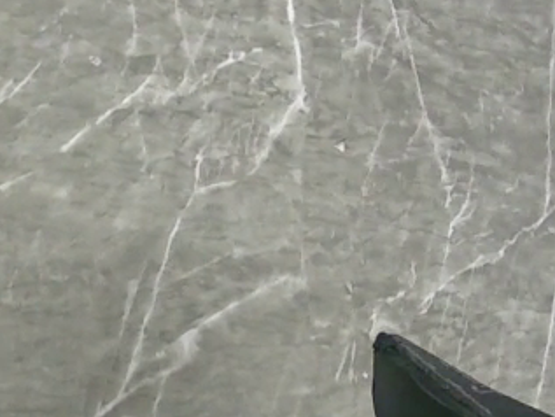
**Question:** What's the 3D distance the spot at pixel <163, 179> to the spot at pixel <14, 169>, in cm? Number only.
**Answer:** 8.8

**Question:** What's the 3D distance the spot at pixel <541, 240> to the spot at pixel <328, 25>, in cm? Number only.
**Answer:** 23.6

**Question:** What's the 3D distance the spot at pixel <344, 28> to the spot at pixel <498, 127>, in cm? Number only.
**Answer:** 15.4

**Question:** Depth to the spot at pixel <498, 127>, please. [cm] Number only.
**Answer:** 58.3

**Question:** Need the farther of the spot at pixel <541, 240> and the spot at pixel <163, 179> from the camera.
**Answer:** spot at pixel <541, 240>

**Question:** What's the camera's distance to the spot at pixel <328, 25>, in cm? Number only.
**Answer:** 52.7

**Question:** What depth would a depth sensor at the camera report for the spot at pixel <540, 318>, in cm? Number only.
**Answer:** 52.9

